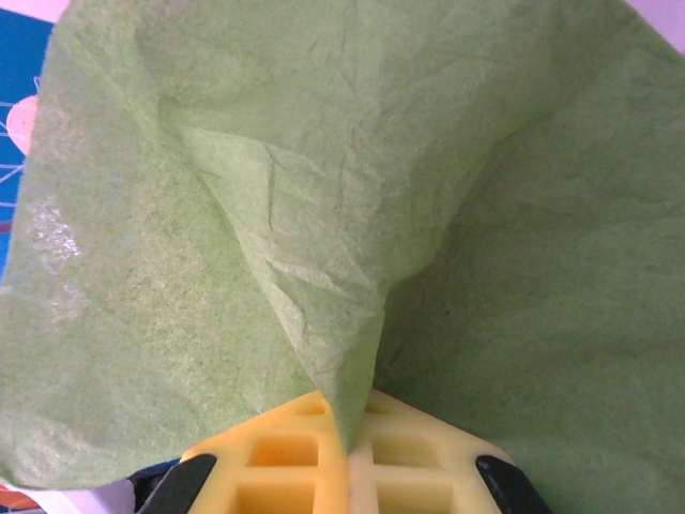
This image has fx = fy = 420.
Q: Please report the distance between the lens and the spot at (x=469, y=416). Measure in centimetres. No need to be exact.
A: 11 cm
Q: In this picture, how far from the camera is the spot at (x=141, y=268)? Measure in centimetres. No need to be exact.
A: 12 cm
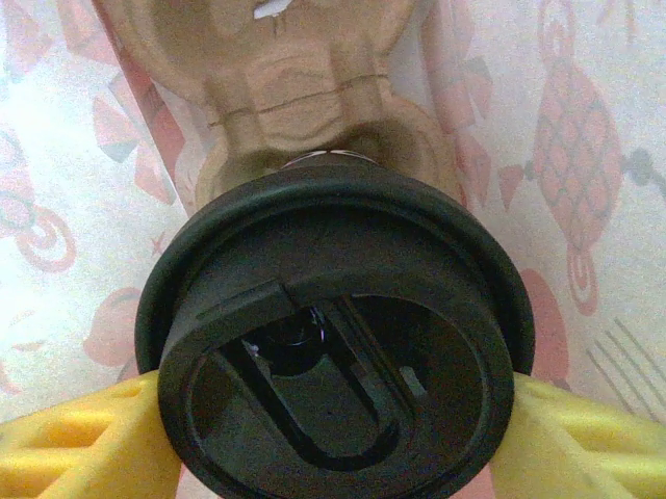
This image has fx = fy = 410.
Q: Please report the distance between the lens and the spot at (x=399, y=368). Measure in centimetres. No need to be exact.
A: 8 cm
Q: In this picture, how far from the camera is the spot at (x=375, y=484)? Measure in centimetres. No need to be exact.
A: 9 cm
